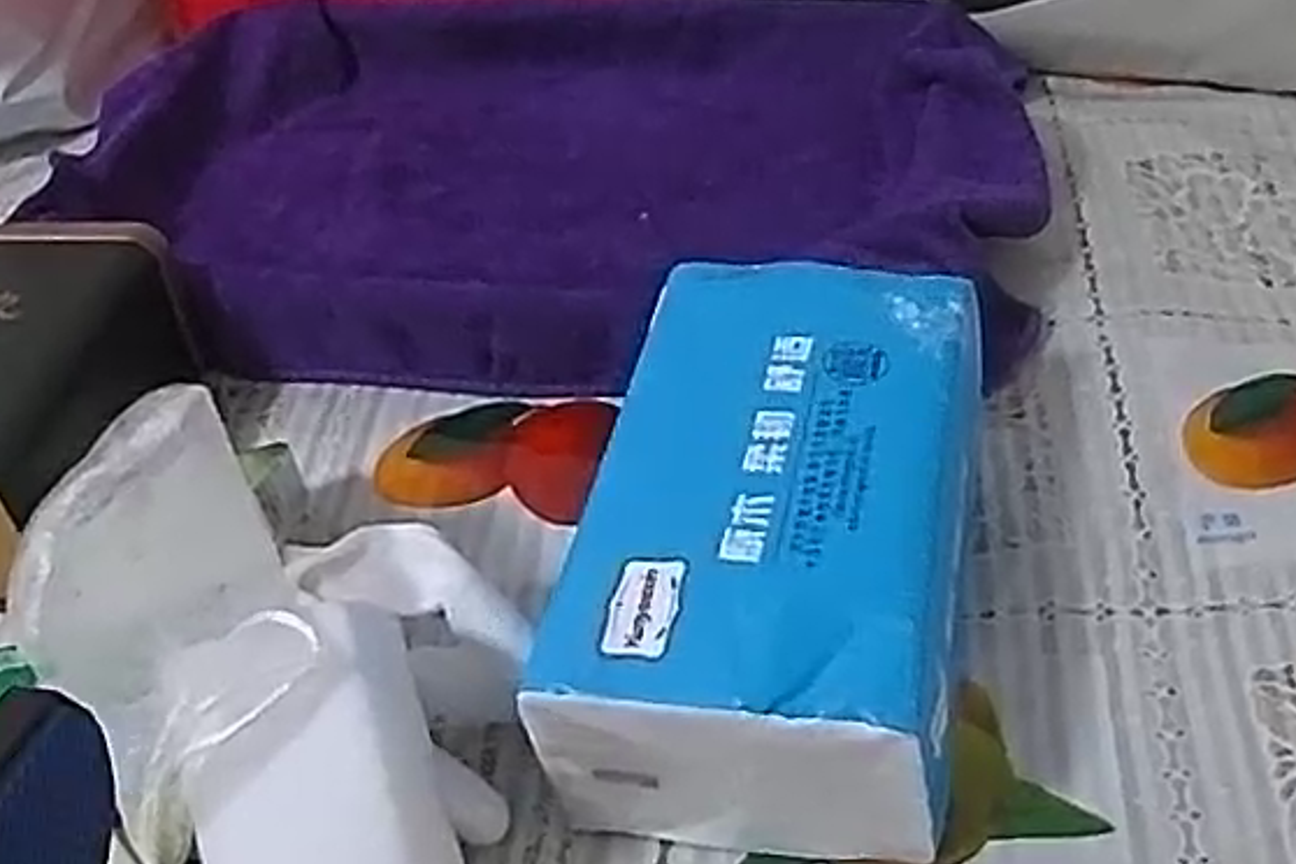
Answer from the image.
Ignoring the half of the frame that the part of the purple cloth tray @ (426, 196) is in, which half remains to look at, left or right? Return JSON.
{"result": "right"}
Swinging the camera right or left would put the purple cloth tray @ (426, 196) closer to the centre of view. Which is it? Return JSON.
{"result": "left"}
